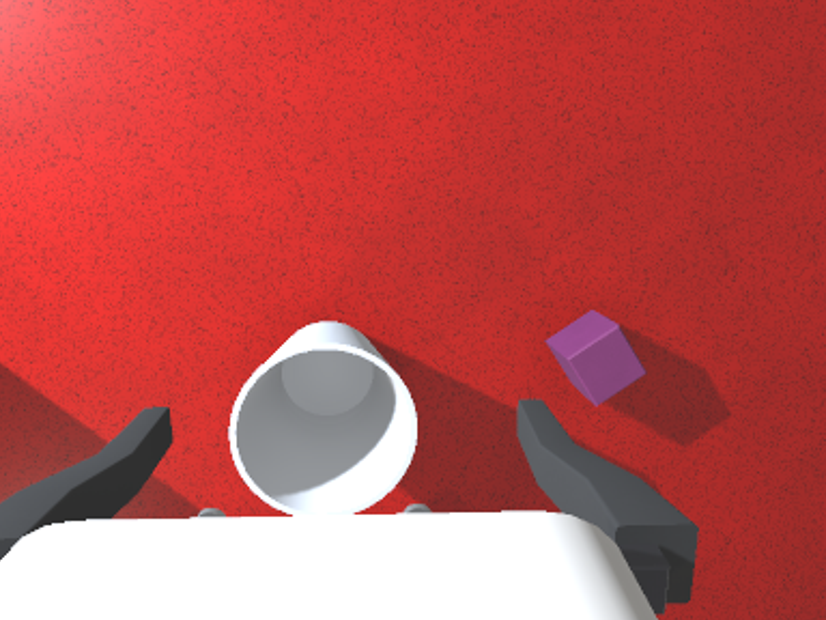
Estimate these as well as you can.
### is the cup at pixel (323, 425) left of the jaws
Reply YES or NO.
YES

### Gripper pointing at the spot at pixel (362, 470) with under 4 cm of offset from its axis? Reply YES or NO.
NO

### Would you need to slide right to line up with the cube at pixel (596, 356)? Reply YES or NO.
YES

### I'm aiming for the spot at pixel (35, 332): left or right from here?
left

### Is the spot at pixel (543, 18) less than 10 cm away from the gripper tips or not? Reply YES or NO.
NO

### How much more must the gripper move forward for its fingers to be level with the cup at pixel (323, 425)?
Around 16.0 cm forward.

